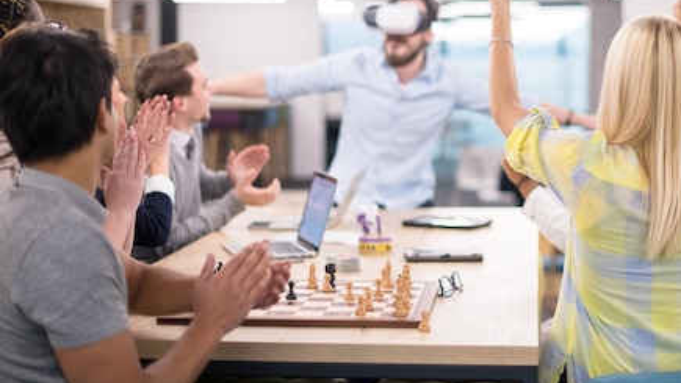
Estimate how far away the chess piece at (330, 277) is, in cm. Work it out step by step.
Edges: (331, 262), (329, 292)
True size ≈ 7.7 cm
Size in the image = sqrt((331 - 329)^2 + (292 - 262)^2) = 30 px
Focal length ≈ 1090 px
Depth = focal length * true size / size in the image = 1090 * 7.7 / 30 = 279.8 cm
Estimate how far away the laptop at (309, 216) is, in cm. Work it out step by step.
Edges: (230, 254), (329, 175)
True size ≈ 40.8 cm
Size in the image = sqrt((329 - 230)^2 + (254 - 175)^2) = 127 px
Depth = focal length * true size / size in the image = 1090 * 40.8 / 127 = 350.2 cm
